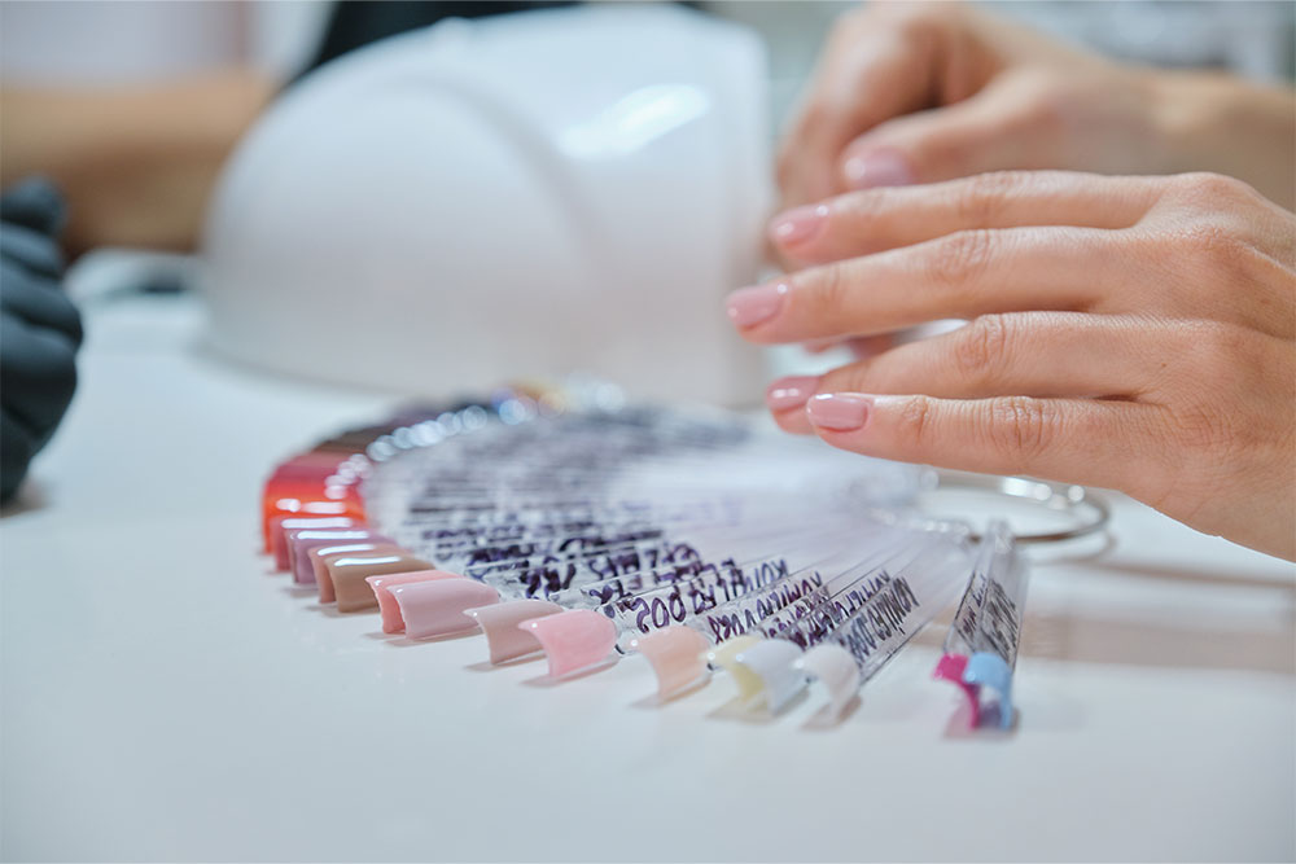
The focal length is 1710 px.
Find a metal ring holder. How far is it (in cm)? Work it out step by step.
Location: (1042, 496)
Opposite edges: (937, 477), (1108, 520)
Apparent span = √((1108 - 937)² + (520 - 477)²) = 176 px
Physical span ≈ 3.8 cm
Distance = focal length · physical span / apparent span = 1710 · 3.8 / 176 = 36.9 cm
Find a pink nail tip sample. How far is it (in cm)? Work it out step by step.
Location: (441, 606)
Opposite edges: (401, 612), (498, 597)
Apparent span = √((498 - 401)² + (612 - 597)²) = 98 px
Physical span ≈ 1.6 cm
Distance = focal length · physical span / apparent span = 1710 · 1.6 / 98 = 27.9 cm
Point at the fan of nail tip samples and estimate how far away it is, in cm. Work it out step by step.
Location: (642, 545)
Opposite edges: (268, 494), (1020, 597)
Apparent span = √((1020 - 268)² + (597 - 494)²) = 759 px
Physical span ≈ 14.1 cm
Distance = focal length · physical span / apparent span = 1710 · 14.1 / 759 = 31.8 cm
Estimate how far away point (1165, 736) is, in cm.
25.7
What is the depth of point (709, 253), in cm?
46.5
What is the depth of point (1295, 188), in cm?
44.1
